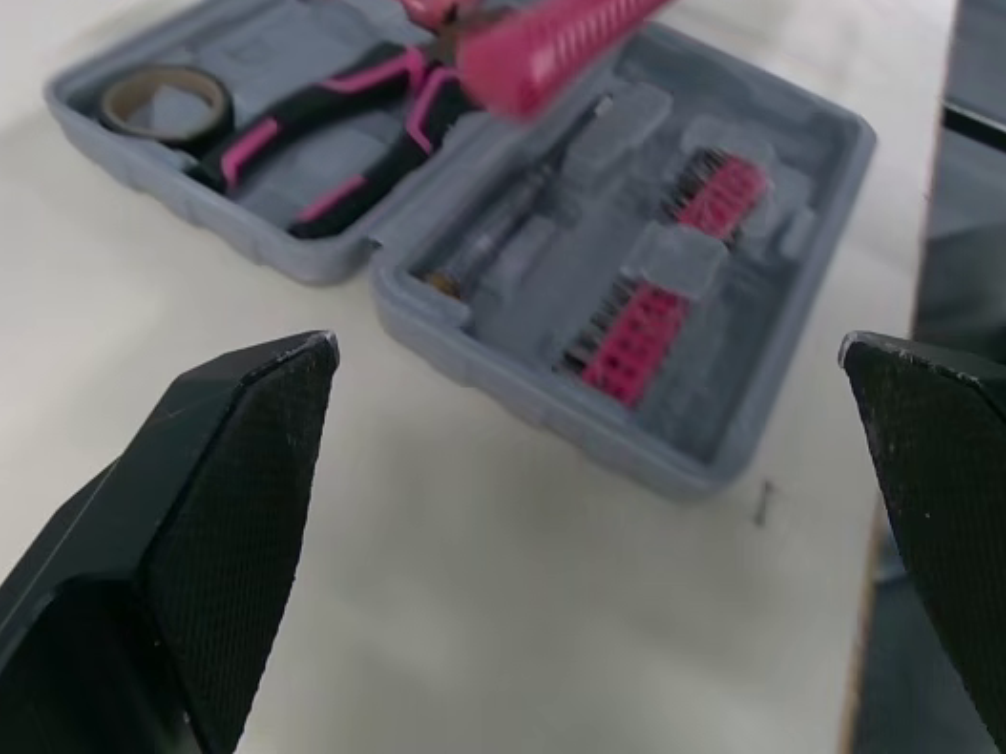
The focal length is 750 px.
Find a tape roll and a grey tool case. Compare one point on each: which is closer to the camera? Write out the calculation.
Tape roll: pixel (136, 90), depth ≈ 25.8 cm
Grey tool case: pixel (264, 33), depth ≈ 29.3 cm
Depths: 25.8 < 29.3
Closer to the camera: tape roll
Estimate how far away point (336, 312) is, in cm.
22.4
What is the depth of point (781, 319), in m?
0.237
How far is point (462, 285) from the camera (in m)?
0.226
